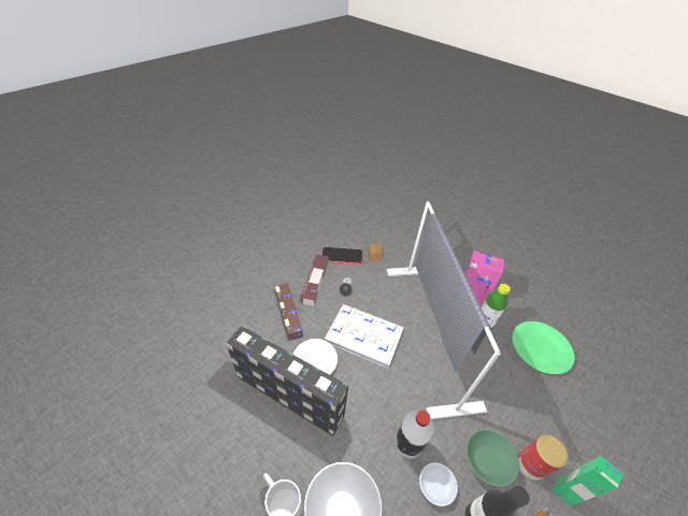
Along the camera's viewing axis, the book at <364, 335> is 108.7 centimetres out.
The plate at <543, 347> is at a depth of 110.8 centimetres.
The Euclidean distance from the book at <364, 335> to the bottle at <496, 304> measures 39.4 centimetres.
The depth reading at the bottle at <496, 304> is 105.6 centimetres.
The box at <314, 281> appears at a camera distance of 120.1 centimetres.
